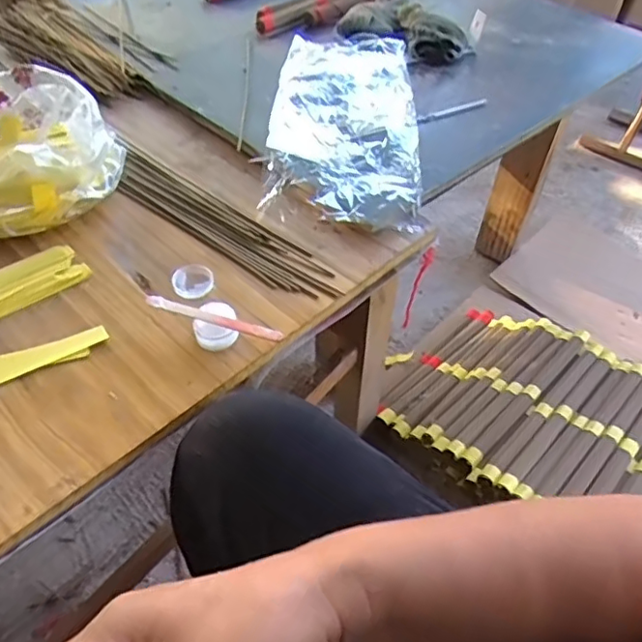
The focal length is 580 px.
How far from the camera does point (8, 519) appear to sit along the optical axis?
396mm

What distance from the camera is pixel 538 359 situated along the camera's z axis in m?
0.875

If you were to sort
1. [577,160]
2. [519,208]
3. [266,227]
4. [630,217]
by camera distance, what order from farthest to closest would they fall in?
[577,160] > [630,217] > [519,208] > [266,227]

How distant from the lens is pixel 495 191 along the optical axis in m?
1.168

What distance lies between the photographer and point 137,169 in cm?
66.4

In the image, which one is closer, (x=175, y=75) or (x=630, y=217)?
(x=175, y=75)

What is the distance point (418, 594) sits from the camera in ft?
0.775

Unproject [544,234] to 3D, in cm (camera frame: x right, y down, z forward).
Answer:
(46.3, -17.9, 121.0)

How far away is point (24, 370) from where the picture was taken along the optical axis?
0.473 m

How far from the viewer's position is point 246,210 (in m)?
0.624

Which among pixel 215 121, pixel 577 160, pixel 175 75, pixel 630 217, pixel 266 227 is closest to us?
pixel 266 227

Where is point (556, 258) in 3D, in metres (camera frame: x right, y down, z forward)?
(0.473, -0.125, 1.175)

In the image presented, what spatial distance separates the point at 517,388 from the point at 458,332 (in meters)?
0.225

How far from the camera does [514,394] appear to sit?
832 mm

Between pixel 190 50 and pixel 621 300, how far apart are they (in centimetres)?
88.1

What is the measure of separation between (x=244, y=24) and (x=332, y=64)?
24.8 cm

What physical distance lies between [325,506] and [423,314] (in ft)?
2.493

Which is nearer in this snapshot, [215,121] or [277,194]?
[277,194]

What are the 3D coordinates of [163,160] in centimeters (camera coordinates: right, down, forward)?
(-18.3, -18.6, 68.0)

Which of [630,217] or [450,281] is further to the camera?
[630,217]

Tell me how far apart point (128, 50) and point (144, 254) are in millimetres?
412

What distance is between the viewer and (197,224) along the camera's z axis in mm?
603

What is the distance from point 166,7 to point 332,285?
662 millimetres
